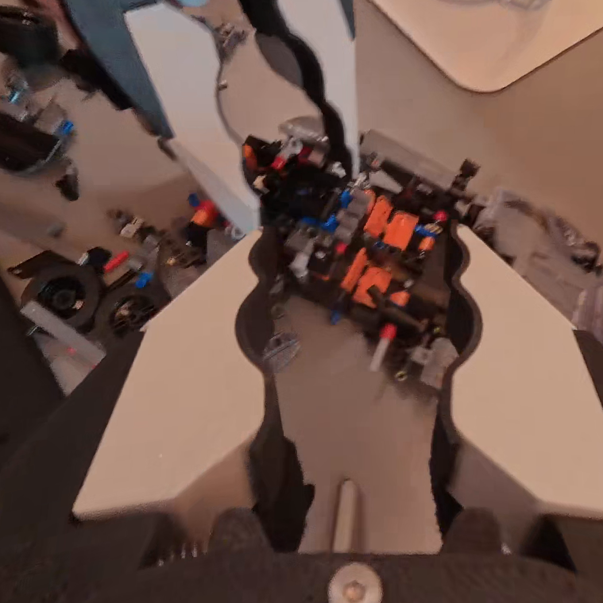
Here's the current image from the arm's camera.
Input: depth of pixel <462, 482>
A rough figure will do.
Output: Roughly 3 inches.
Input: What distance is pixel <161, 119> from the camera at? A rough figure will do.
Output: 6 inches, roughly.
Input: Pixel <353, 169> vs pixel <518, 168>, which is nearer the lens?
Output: That would be pixel <353, 169>.
